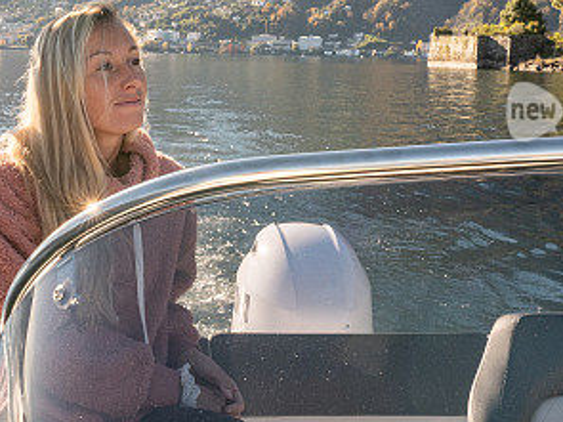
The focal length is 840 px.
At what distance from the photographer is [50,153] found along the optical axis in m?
2.14

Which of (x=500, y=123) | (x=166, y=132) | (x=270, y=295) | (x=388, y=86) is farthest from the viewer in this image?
(x=388, y=86)

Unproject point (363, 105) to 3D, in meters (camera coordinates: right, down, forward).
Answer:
(2.75, -3.67, 29.30)

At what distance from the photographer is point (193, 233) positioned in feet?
3.32

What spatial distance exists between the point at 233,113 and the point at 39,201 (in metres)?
23.4

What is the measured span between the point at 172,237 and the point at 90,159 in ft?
4.05

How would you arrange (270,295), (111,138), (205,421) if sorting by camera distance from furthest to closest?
(111,138)
(270,295)
(205,421)

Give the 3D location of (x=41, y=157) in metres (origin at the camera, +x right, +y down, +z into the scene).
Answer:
(-0.63, -0.14, 2.14)

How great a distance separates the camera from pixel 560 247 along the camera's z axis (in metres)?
1.03

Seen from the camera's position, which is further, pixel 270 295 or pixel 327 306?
pixel 270 295

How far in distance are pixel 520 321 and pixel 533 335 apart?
19 millimetres

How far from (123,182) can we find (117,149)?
13cm

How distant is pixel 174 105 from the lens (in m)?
26.7

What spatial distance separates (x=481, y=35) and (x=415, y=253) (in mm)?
58869

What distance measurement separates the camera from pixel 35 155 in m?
2.14

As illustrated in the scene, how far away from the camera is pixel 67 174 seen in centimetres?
212

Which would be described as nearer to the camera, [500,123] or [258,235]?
[258,235]

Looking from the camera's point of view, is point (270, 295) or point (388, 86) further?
point (388, 86)

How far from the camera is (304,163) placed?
0.97 meters

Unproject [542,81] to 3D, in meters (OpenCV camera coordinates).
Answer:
(13.64, -7.01, 46.14)

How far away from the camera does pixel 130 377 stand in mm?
929

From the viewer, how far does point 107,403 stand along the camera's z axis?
3.06ft

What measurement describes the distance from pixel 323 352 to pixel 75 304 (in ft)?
1.02
